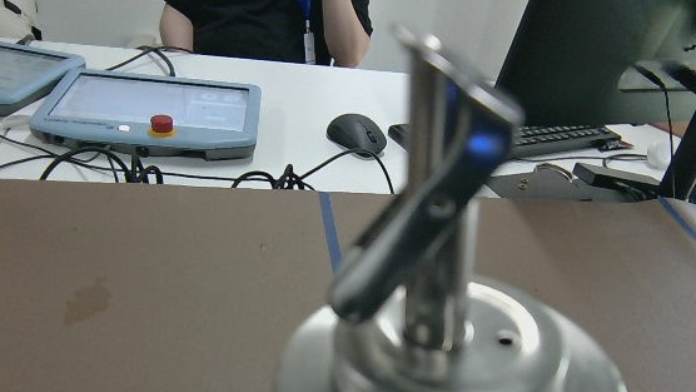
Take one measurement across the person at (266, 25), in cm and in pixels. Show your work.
True size ≈ 56.6 cm
Edge pixels: (159, 25), (372, 25)
Size in the image = 372 − 159 = 213 px
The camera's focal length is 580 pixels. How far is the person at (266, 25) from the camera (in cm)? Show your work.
Distance from the camera = focal length × true size / size in the image = 580 × 56.6 / 213 = 154.1 cm
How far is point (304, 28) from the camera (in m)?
1.512
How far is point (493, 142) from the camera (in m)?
0.124
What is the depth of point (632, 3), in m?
0.652
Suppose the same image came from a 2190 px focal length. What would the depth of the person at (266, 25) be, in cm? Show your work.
Distance from the camera = focal length × true size / size in the image = 2190 × 56.6 / 213 = 581.9 cm
